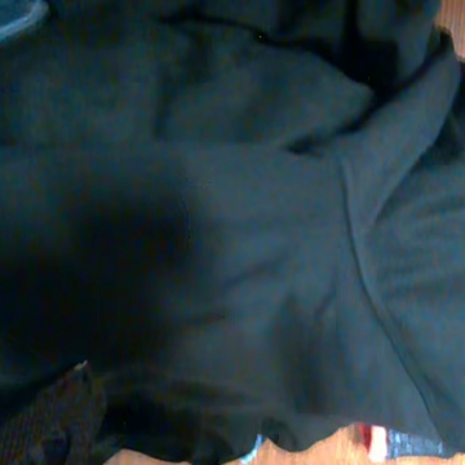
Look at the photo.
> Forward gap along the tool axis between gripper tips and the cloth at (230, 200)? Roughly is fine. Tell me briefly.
Looks like 8 cm.
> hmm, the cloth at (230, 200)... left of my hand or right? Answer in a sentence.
Pretty sure it's left.
